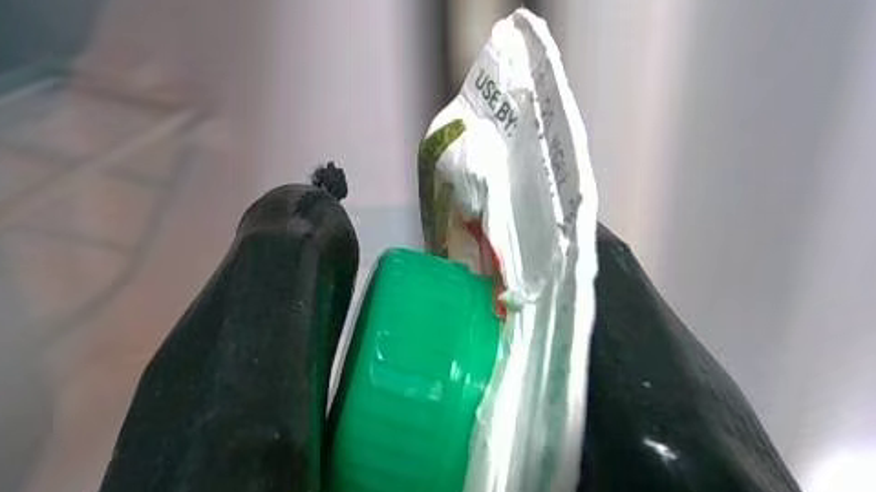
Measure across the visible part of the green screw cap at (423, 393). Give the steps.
Real size: about 1.3 cm
Endpoints: (343, 373), (476, 407)
Size in the image = sqrt((476 - 343)^2 + (407 - 373)^2) = 137 px
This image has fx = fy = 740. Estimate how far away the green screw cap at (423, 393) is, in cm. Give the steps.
Distance from the camera = focal length * real size / size in the image = 740 * 1.3 / 137 = 7.0 cm
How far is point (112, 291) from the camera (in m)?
0.400
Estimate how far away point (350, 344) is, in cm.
7.8
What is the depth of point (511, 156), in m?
0.088
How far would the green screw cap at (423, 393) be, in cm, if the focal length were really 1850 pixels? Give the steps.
Distance from the camera = focal length * real size / size in the image = 1850 * 1.3 / 137 = 17.6 cm
